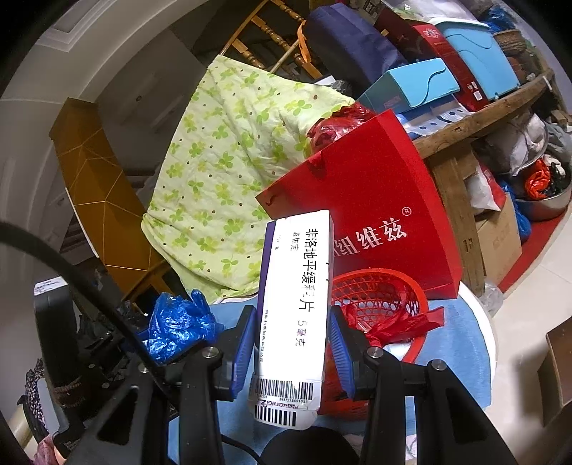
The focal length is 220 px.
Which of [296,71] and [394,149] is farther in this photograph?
[296,71]

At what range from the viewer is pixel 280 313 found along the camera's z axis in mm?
111

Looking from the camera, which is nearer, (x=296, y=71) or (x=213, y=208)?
(x=213, y=208)

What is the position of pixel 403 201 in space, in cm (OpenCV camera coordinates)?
(15.6, -6.9, 26.6)

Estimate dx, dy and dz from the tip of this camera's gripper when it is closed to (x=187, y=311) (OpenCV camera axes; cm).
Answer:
(-10.2, 2.2, 6.7)

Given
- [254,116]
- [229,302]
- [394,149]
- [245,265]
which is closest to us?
[394,149]

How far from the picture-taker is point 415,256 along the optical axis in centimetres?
30.4

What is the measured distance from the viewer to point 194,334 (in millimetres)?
181

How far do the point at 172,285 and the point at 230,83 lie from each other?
1.327 meters

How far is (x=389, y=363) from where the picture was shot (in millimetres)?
70

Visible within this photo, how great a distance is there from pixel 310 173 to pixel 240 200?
0.985 meters

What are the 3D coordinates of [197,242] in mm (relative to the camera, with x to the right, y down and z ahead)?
(-568, -60, 1272)

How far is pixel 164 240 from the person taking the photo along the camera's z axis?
126.6 cm

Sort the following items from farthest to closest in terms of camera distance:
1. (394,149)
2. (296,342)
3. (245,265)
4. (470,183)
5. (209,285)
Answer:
(209,285) > (245,265) > (470,183) > (394,149) > (296,342)

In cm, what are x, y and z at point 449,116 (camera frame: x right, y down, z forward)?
(42.0, -35.5, 37.6)

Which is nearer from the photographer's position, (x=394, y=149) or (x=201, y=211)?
(x=394, y=149)

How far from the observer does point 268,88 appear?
820 millimetres

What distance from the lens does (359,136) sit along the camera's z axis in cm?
23.9

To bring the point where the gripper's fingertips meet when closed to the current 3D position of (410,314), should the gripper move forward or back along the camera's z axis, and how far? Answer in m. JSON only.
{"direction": "forward", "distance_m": 0.129}

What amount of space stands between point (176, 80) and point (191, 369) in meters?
3.580

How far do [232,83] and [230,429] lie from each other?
1.492m

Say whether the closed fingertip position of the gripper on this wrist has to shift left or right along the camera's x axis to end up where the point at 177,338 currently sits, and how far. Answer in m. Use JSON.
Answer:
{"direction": "left", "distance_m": 0.107}

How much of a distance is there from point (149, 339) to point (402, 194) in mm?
350

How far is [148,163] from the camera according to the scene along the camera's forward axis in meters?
3.228

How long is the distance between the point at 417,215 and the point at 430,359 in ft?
0.718

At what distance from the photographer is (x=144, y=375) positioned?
6.1cm

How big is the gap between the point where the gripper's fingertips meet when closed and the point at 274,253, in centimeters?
3.7
